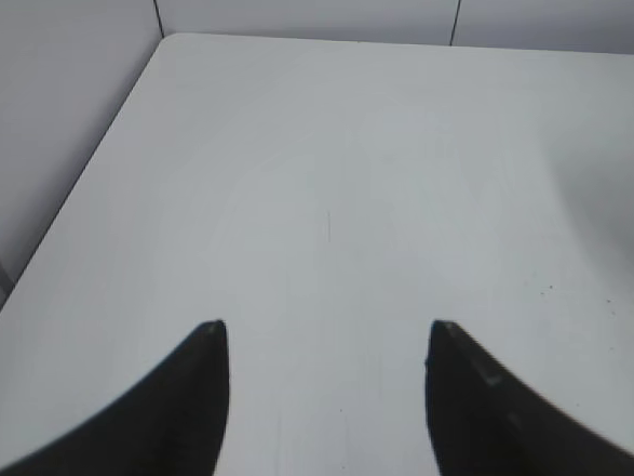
> Which sits in front relative to the camera, the point at x=105, y=236 or the point at x=466, y=124? Reply in plain English.
Going with the point at x=105, y=236.
> What's the z-distance of the point at x=95, y=67 from the camera in centimeters? Reply in plain English.
I'd estimate 57.6 cm.
> How far away from the viewer does the point at x=307, y=106 sit in centimeters? Reply in plain English.
Depth: 59.8 cm.
> Tell me the distance from the viewpoint to the point at x=162, y=220. (in centimeters) Reply in plain English.
About 48.1 cm.
